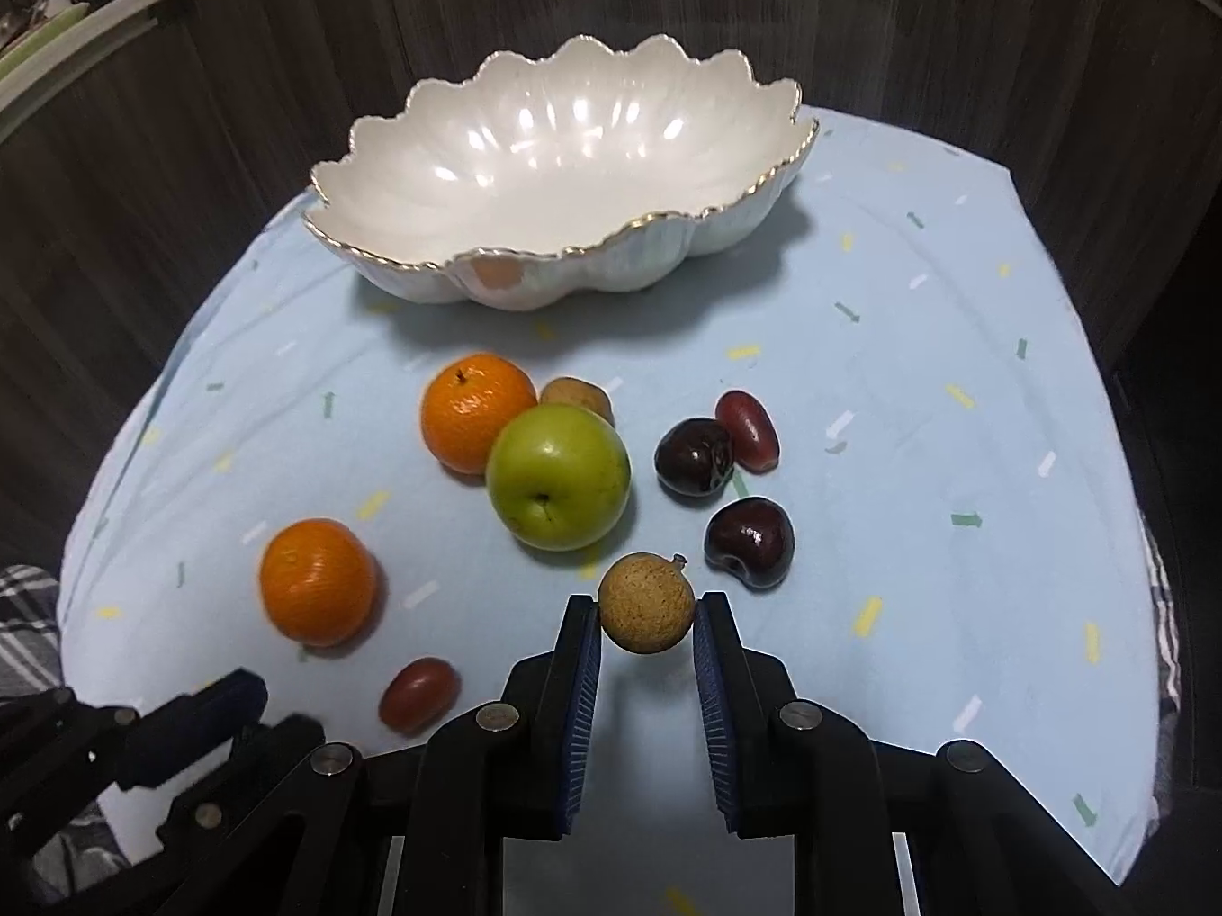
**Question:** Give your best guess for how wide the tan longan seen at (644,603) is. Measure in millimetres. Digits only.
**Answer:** 21

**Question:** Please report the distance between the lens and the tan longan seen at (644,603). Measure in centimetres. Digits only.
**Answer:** 11

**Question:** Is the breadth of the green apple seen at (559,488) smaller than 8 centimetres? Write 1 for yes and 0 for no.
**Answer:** 1

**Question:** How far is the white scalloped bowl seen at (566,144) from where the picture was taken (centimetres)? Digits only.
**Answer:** 34

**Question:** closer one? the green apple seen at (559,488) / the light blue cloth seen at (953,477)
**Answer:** green apple

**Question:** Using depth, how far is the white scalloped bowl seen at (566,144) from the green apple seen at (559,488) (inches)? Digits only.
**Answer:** 12

